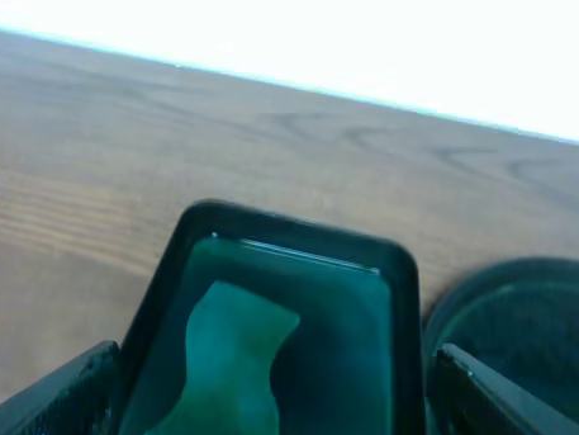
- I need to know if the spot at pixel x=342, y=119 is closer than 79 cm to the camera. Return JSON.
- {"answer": true}
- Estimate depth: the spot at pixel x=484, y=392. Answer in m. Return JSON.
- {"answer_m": 0.074}
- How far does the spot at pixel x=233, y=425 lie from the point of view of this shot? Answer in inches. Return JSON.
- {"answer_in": 9.1}
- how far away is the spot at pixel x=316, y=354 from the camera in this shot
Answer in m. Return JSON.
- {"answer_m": 0.296}
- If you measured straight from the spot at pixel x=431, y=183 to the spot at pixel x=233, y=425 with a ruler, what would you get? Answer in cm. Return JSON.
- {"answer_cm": 33.7}
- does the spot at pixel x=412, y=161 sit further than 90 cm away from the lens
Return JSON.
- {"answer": false}
